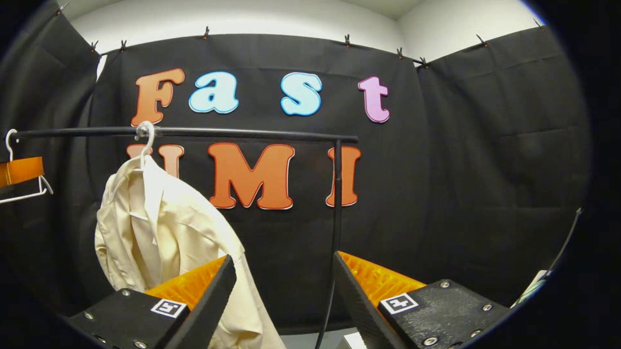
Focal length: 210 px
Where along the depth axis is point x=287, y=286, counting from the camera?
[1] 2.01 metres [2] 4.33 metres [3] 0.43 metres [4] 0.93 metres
4
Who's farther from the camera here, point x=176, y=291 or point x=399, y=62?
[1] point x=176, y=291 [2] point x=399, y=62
2
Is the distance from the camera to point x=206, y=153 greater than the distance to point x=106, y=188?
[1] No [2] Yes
2
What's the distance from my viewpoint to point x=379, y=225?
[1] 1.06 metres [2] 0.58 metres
1
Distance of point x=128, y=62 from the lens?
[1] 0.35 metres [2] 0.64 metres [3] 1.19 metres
2
